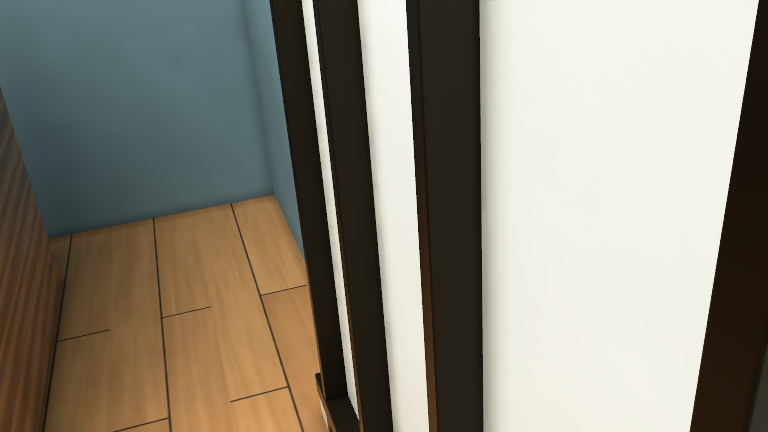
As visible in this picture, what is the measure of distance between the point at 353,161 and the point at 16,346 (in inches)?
38.10

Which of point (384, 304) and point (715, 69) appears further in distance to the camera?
point (384, 304)

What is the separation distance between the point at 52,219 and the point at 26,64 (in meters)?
0.46

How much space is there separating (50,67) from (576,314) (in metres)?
1.93

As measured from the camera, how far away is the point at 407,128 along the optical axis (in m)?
0.63

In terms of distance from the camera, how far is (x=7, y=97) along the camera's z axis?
1.98 metres

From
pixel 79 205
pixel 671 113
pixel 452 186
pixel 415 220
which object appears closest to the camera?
pixel 671 113

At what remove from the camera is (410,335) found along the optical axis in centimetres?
76.7

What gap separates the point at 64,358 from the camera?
5.342 feet

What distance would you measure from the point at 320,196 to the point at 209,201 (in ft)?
4.16

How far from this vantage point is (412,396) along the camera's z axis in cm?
81.4

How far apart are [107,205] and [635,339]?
2070 mm

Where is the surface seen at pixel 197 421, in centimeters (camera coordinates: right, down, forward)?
(-36.5, 40.2, 141.4)

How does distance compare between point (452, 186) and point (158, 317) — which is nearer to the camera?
point (452, 186)

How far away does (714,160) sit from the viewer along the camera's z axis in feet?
0.90

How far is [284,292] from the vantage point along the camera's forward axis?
5.941 feet

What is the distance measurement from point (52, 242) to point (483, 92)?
1989 millimetres

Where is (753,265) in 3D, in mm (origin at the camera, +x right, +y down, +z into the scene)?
(107, 14, 209)

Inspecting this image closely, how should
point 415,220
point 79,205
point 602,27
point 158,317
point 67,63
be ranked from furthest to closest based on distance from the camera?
1. point 79,205
2. point 67,63
3. point 158,317
4. point 415,220
5. point 602,27

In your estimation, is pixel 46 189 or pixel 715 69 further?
pixel 46 189

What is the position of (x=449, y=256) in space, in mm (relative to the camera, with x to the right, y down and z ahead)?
(47, 29, 514)

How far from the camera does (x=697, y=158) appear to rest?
28.2 cm

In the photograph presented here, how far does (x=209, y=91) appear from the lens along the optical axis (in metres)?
2.14
